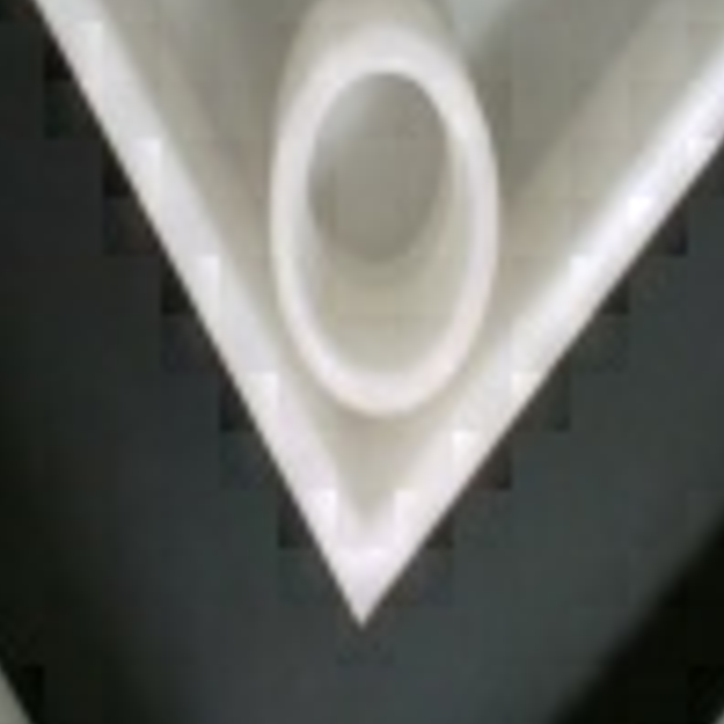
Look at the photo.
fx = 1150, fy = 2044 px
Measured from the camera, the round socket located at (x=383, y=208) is 19 centimetres away.
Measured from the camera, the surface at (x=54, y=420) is 20 centimetres away.
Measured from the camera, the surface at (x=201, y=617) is 21 centimetres away.
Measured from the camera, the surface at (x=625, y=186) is 17 centimetres away.
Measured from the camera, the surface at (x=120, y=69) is 16 centimetres away.
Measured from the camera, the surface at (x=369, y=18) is 17 centimetres away.
